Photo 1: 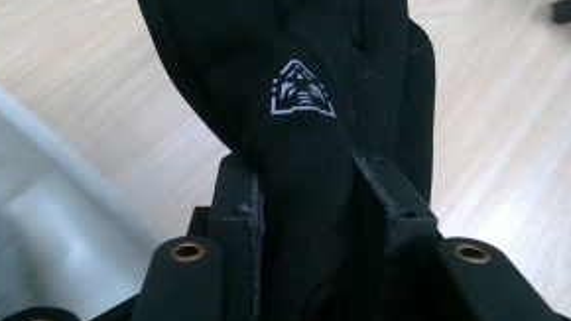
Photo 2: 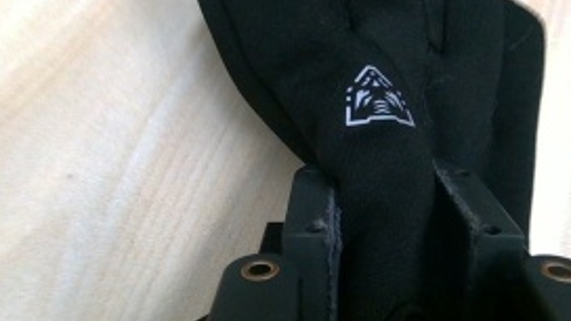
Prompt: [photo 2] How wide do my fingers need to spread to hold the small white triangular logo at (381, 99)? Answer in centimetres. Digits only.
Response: 1.2

